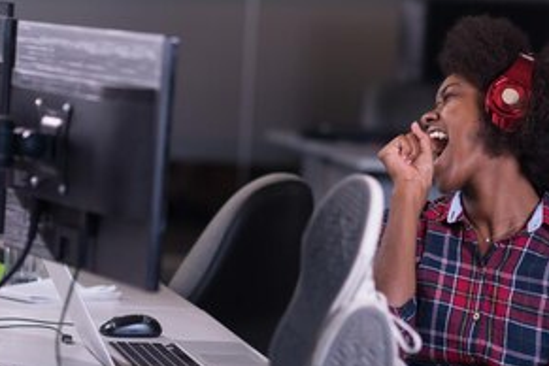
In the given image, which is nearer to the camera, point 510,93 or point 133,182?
point 133,182

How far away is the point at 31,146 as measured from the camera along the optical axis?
7.16ft

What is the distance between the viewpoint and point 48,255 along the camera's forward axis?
2267 millimetres

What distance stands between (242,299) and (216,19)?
16.9ft

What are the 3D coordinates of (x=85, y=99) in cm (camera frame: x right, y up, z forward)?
(-24, 10, 216)

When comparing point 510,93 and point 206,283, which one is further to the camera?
point 206,283

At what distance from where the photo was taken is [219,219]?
353 cm

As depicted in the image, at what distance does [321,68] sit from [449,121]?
5874mm

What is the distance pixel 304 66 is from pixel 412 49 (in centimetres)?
146

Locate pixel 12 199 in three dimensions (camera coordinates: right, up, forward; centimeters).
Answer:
(-36, -2, 236)

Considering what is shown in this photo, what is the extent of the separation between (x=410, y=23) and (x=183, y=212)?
1791 mm

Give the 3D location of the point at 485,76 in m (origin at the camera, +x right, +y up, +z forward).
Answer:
(0.34, 0.17, 2.83)

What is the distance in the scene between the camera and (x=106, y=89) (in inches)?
83.7

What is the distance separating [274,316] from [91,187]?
145 cm

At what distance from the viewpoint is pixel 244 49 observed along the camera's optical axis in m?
8.60

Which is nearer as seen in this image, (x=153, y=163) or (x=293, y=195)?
(x=153, y=163)

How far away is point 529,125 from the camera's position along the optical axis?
2.81 m

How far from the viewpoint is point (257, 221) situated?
137 inches

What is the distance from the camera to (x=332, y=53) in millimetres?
8729

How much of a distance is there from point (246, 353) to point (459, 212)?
0.44 meters

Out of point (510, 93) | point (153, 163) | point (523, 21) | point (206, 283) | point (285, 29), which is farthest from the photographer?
point (285, 29)

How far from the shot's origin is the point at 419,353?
2.88 meters

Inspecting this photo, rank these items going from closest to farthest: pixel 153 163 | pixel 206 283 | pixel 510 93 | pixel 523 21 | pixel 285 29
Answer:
1. pixel 153 163
2. pixel 510 93
3. pixel 206 283
4. pixel 523 21
5. pixel 285 29
